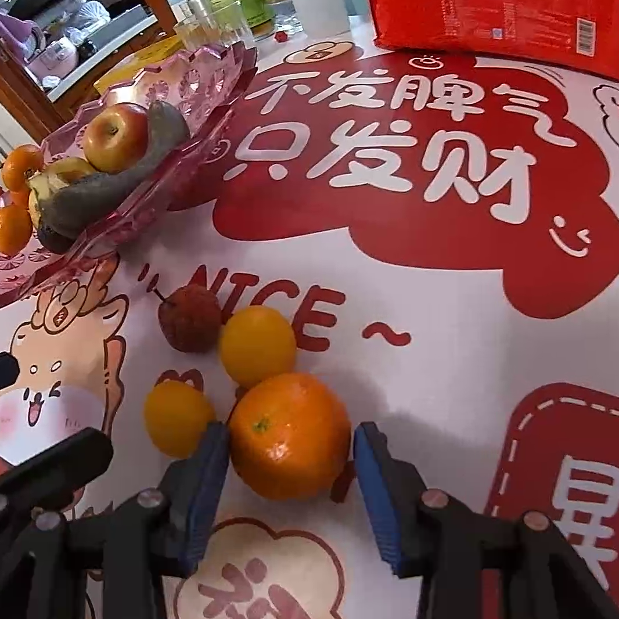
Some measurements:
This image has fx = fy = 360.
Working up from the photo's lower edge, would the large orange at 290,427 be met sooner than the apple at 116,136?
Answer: yes
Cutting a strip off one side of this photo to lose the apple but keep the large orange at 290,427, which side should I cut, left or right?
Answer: left
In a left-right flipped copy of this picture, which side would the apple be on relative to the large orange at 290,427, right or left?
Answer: right
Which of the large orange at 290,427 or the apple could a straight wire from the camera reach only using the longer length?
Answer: the apple
